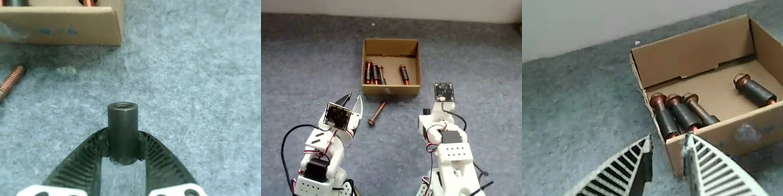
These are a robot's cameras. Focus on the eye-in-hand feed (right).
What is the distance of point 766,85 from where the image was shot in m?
0.32

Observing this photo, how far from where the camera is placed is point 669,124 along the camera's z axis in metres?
0.28

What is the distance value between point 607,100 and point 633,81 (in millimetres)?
43

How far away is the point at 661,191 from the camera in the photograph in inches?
9.83

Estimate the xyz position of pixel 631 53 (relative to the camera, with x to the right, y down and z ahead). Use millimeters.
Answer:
(-25, -51, 332)

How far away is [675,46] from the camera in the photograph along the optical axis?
33.8 centimetres

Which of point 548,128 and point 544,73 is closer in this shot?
point 548,128

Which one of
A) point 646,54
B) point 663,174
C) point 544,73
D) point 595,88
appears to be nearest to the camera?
point 663,174

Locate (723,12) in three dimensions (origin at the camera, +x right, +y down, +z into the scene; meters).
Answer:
(0.119, -0.144, 0.472)

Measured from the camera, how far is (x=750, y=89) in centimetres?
30.1

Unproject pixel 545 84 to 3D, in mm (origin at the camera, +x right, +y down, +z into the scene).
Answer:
(-152, -20, 415)

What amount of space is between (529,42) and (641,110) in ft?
0.78

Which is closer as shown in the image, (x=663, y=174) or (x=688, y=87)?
(x=663, y=174)

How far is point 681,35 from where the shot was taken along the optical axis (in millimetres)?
336

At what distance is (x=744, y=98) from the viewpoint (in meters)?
0.31

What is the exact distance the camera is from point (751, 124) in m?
0.23

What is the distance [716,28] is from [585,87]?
0.621 ft

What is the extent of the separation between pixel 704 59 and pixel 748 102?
8.0 cm

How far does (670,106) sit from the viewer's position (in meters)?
0.31

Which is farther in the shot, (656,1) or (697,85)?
(656,1)

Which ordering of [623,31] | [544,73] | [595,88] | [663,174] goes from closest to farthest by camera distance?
[663,174] → [595,88] → [544,73] → [623,31]

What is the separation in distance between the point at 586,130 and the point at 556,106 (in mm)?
70

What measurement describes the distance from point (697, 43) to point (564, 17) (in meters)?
0.22
